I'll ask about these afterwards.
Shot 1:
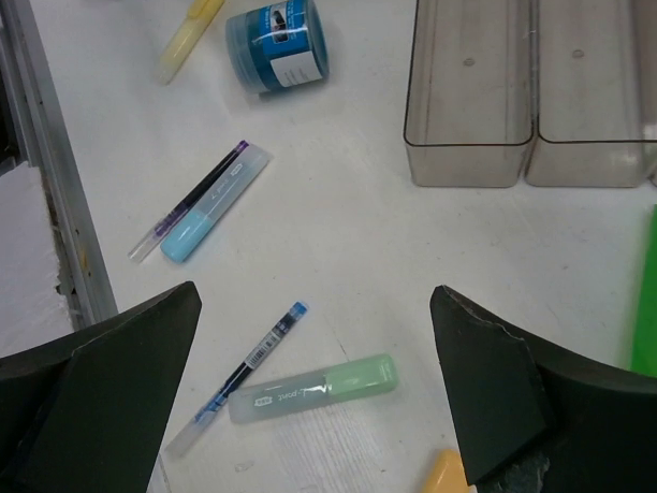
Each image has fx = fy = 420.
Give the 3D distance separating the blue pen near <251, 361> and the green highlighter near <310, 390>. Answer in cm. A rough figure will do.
5 cm

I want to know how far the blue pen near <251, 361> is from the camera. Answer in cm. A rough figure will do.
30 cm

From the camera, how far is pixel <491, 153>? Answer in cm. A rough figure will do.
26 cm

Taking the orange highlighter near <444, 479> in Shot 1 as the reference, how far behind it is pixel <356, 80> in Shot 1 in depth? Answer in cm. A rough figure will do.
13 cm

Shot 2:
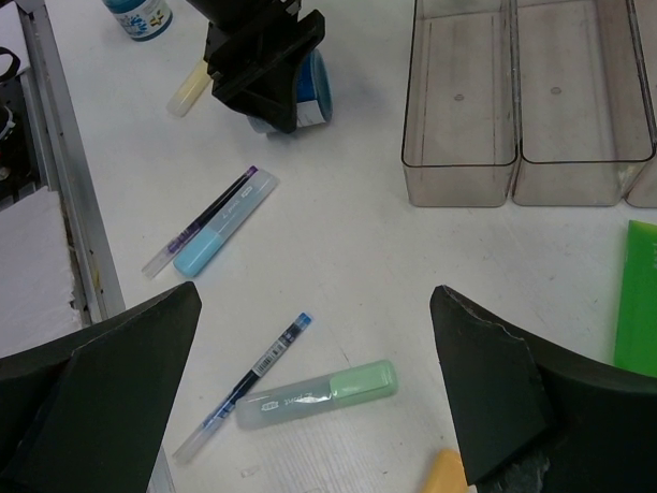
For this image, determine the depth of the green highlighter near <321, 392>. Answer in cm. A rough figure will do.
29 cm

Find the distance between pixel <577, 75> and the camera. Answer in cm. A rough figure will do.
36 cm

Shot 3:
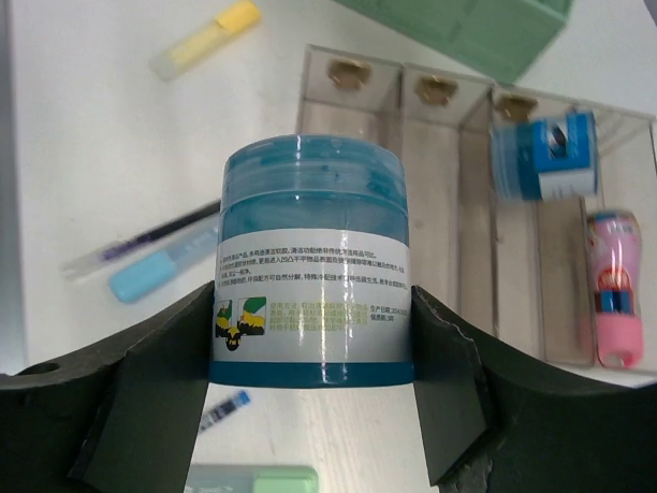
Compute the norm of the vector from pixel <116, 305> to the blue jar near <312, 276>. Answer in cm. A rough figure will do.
26 cm

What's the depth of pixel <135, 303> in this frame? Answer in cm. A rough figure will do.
32 cm

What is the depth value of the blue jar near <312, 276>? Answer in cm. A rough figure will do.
11 cm

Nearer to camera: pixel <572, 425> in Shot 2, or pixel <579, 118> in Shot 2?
pixel <572, 425> in Shot 2

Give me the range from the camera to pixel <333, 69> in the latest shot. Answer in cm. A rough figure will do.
36 cm

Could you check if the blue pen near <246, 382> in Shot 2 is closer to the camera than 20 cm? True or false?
false

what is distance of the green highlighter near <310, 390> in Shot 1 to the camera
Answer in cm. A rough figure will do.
28 cm

